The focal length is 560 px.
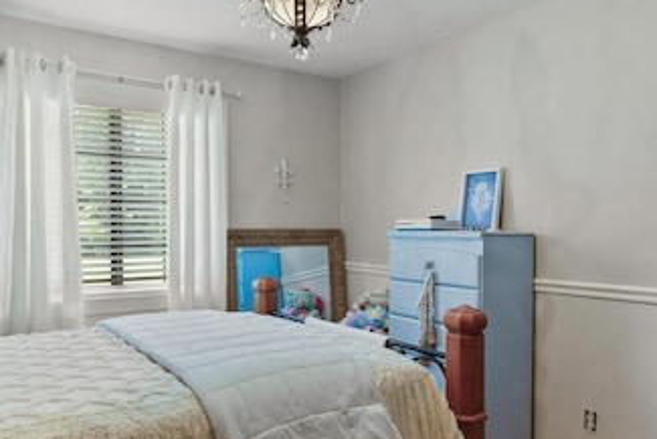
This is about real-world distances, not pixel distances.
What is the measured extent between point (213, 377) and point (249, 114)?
265cm

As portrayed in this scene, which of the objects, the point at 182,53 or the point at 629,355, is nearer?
the point at 629,355

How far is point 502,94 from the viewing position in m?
3.07

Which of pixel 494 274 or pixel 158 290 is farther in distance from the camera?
pixel 158 290

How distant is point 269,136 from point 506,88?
1.72m

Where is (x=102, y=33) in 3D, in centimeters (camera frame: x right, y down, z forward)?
(-134, -111, 341)

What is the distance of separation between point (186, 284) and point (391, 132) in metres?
1.70

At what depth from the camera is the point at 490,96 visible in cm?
313

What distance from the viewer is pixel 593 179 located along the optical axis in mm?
2639

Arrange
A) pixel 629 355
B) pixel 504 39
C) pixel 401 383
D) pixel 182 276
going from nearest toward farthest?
pixel 401 383 < pixel 629 355 < pixel 504 39 < pixel 182 276

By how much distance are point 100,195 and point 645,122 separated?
2996 millimetres

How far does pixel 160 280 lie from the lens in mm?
3669

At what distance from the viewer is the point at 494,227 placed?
305cm

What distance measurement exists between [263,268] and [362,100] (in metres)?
1.43

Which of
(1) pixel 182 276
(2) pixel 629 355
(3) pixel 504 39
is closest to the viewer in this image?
(2) pixel 629 355

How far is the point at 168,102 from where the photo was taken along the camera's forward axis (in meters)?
3.61

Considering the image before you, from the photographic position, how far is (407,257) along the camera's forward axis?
307 cm

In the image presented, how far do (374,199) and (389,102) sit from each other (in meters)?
0.69

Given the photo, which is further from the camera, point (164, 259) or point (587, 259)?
point (164, 259)

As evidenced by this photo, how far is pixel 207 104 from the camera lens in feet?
12.1

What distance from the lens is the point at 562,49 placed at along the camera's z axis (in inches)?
109

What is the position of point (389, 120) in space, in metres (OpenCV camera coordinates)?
(0.43, -0.69, 3.90)

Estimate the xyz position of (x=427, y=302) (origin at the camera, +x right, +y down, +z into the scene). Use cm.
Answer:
(52, 43, 290)
